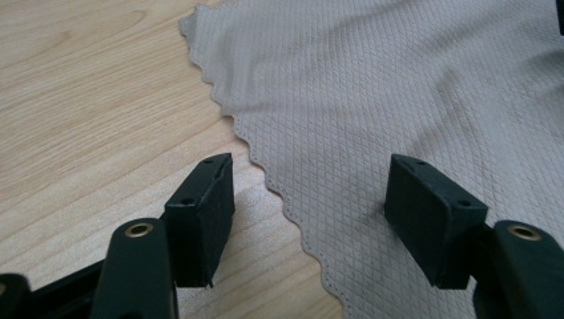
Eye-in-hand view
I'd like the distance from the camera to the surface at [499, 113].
12.8 centimeters
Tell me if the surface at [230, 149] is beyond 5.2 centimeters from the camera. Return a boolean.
true
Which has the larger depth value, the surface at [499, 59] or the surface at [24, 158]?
the surface at [499, 59]
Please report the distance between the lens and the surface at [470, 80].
13.8 centimeters
